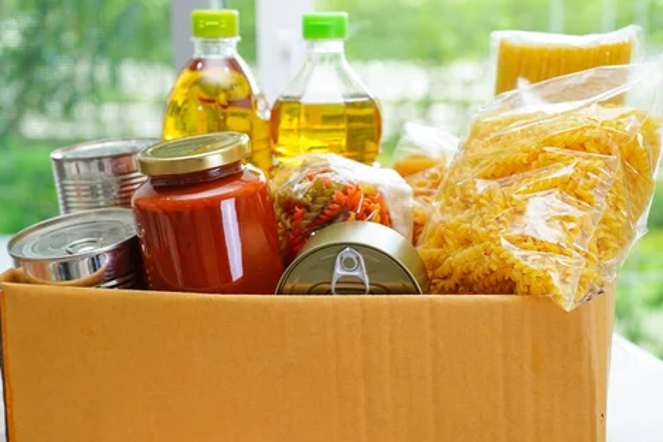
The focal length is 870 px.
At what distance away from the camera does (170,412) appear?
59 cm

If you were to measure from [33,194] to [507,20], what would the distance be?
1.43 metres

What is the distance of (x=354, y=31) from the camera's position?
2.57 m

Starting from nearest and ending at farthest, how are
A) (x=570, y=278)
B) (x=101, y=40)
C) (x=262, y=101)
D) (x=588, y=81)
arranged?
(x=570, y=278) < (x=588, y=81) < (x=262, y=101) < (x=101, y=40)

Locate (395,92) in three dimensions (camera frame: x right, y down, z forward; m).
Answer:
(0.20, -0.39, 2.66)

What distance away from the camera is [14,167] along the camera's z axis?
2.02 metres

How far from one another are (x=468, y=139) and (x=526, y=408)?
23 cm

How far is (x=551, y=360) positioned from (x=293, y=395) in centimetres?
17

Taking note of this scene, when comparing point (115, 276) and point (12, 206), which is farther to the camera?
point (12, 206)

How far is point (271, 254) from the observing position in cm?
63

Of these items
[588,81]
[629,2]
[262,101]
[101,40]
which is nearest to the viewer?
[588,81]

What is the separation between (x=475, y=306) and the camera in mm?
547

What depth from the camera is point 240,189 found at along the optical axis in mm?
601

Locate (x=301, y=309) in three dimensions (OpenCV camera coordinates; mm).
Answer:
(-19, 56, 556)

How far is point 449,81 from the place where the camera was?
8.79ft

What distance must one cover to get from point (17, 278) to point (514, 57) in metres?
0.48

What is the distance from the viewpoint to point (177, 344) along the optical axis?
0.57 metres

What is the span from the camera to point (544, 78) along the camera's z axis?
789 millimetres

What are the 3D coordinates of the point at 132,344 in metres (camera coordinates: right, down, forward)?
(-0.13, 0.08, 0.58)

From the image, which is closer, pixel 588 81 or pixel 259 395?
pixel 259 395

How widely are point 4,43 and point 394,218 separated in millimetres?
1499

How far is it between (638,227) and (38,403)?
437 millimetres

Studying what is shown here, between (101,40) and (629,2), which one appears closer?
(101,40)
